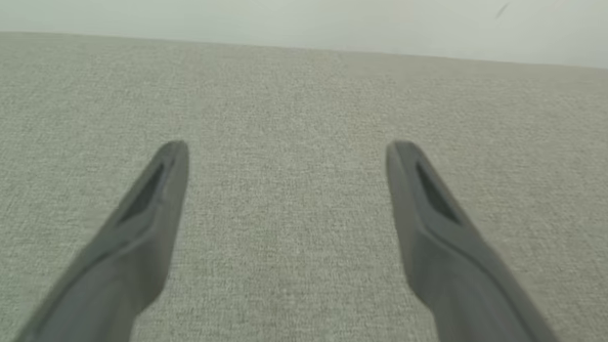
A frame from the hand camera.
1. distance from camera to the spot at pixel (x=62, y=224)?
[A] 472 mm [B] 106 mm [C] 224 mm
C
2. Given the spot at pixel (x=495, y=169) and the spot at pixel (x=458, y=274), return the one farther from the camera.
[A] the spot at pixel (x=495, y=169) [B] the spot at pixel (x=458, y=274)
A
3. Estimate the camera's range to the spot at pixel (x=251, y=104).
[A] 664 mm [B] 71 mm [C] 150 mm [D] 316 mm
D
